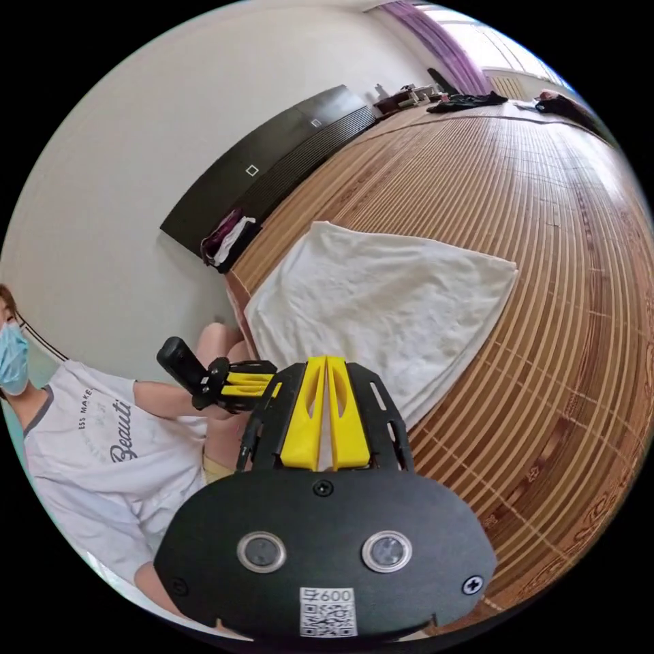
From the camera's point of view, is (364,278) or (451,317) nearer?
(451,317)

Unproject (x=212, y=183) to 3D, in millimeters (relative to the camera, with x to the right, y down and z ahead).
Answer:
(-938, -1238, 1084)

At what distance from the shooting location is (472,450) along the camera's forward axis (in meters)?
0.150

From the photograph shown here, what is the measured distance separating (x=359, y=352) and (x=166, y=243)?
1.811 metres

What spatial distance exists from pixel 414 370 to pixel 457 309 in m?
0.098

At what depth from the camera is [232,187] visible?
1.171 meters

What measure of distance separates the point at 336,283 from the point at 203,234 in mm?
1473

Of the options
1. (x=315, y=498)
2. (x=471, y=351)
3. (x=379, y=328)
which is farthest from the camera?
(x=379, y=328)

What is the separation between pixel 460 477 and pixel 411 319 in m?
0.201

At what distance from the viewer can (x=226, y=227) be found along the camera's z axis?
0.937m

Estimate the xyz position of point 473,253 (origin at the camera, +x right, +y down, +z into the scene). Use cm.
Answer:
(20.9, -12.0, 21.5)

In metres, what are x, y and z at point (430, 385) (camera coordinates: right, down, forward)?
(0.115, 0.054, 0.196)

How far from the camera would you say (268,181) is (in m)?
1.277

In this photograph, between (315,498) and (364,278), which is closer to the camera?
(315,498)

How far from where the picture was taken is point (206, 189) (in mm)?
1084

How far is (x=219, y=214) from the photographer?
3.956ft

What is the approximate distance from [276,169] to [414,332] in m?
1.863

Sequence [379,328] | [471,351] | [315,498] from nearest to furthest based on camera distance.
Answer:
[315,498] → [471,351] → [379,328]

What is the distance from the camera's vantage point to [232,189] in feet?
3.870

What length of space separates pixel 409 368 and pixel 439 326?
0.209 ft

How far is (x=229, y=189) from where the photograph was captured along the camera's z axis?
1.165 m

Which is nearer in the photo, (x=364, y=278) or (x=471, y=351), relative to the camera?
(x=471, y=351)

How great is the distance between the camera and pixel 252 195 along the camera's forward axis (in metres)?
1.266
